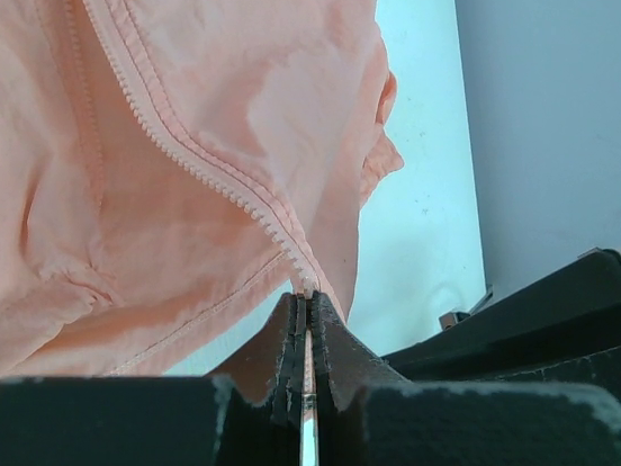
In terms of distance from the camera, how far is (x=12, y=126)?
0.189m

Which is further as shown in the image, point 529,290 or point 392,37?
point 392,37

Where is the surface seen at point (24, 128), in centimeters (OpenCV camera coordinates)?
(-12.6, -4.6, 19.3)

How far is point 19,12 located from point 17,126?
52 mm

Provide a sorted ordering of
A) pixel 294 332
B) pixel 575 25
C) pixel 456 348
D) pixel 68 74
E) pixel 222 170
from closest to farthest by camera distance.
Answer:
pixel 294 332 < pixel 222 170 < pixel 456 348 < pixel 68 74 < pixel 575 25

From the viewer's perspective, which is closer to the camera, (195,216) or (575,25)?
(195,216)

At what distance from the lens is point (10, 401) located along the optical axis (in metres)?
0.032

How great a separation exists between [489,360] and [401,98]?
15.45 inches

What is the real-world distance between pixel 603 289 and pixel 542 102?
22.86 inches

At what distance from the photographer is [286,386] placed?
0.071 m

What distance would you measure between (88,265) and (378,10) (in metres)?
0.412

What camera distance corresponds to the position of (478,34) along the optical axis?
68.5 centimetres

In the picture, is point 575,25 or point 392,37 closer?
point 392,37

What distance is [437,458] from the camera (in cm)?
2.9

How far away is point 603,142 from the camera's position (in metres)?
0.618

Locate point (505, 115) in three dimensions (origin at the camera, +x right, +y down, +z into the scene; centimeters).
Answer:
(30.0, -18.1, 68.3)

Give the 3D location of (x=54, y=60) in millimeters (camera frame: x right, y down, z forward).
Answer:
(-121, -82, 210)

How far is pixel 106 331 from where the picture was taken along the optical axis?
21.9 cm

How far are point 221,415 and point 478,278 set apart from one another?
71.8 centimetres

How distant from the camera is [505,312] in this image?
0.175 meters

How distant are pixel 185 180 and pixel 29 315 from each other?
0.365ft

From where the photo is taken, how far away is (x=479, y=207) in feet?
2.351

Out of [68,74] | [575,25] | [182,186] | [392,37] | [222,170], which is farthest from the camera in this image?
[575,25]
